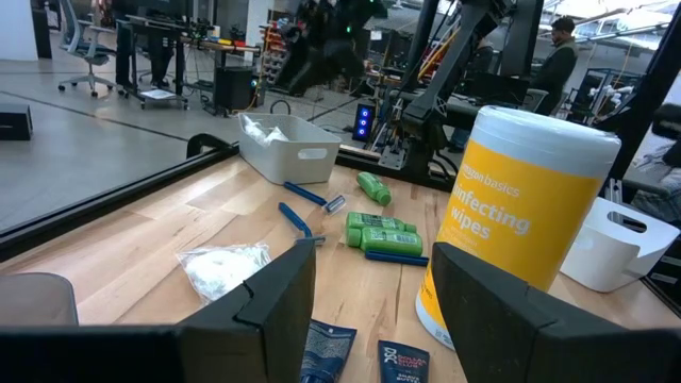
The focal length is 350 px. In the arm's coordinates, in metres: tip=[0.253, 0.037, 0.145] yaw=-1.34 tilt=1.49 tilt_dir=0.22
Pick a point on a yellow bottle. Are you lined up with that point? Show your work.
Yellow bottle: at (524, 225)
Going straight down, the gripper lands: below the picture
Offset right in the picture ≈ 0.117 m
Offset up in the picture ≈ 0.108 m
Picture right, in the arm's axes = (cos(yaw), sin(yaw)) = (cos(-1.34), sin(-1.34)) = (0.229, -0.973)
Picture up, in the arm's axes = (-sin(yaw), cos(yaw)) = (0.973, 0.229)
Move = offset right × picture right + offset up × picture up = 0.117 × (0.229, -0.973) + 0.108 × (0.973, 0.229) = (0.132, -0.089) m
New position = tip + move = (0.253, 0.037) + (0.132, -0.089) = (0.385, -0.052) m
Length of the move = √(0.132² + (-0.089)²) = 0.159 m
Lined up (within 0.02 m)? 0.159 ≥ 0.02, so no
